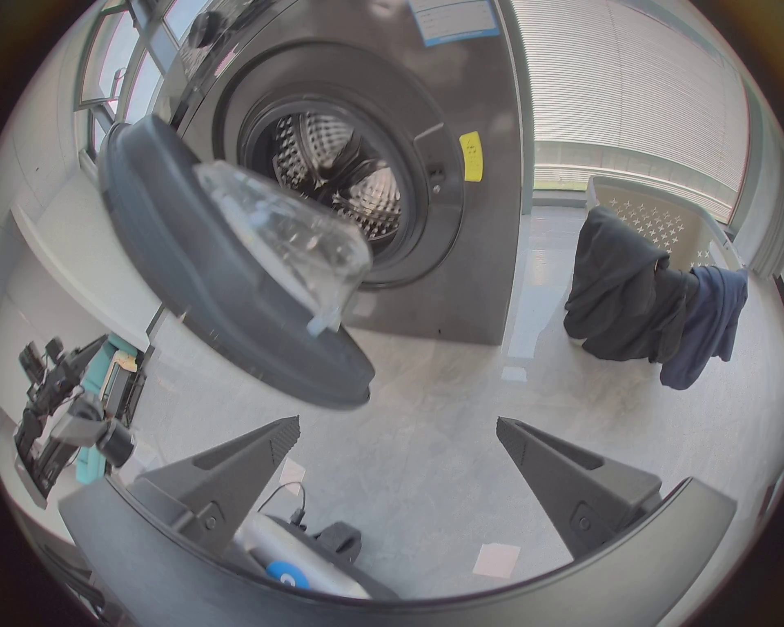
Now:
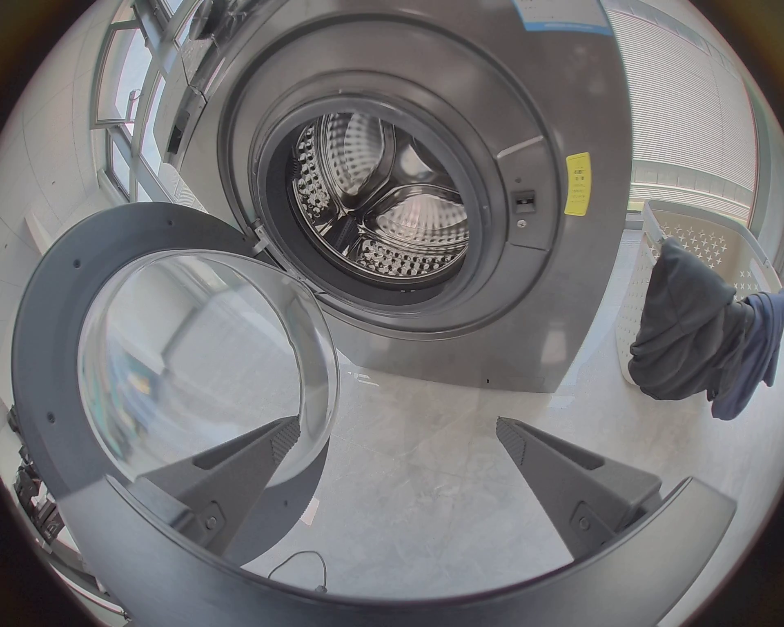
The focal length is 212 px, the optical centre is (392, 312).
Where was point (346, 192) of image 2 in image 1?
[322, 165]
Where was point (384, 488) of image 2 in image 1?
[351, 428]
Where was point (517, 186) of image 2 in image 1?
[429, 160]
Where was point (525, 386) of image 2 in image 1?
[473, 338]
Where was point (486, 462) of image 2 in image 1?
[438, 404]
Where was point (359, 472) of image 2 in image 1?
[330, 415]
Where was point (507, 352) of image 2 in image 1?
[449, 300]
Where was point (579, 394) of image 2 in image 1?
[525, 349]
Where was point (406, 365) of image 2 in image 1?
[371, 318]
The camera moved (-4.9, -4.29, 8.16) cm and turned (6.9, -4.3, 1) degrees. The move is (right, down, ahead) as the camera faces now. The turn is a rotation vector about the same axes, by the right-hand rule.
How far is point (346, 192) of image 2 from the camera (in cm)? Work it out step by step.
Match in image 1: (322, 165)
Lens distortion: too large to triangulate
Estimated depth ≈ 53.5 cm
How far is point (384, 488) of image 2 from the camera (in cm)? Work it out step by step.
Match in image 1: (351, 428)
Lens distortion: too large to triangulate
Estimated depth ≈ 43.5 cm
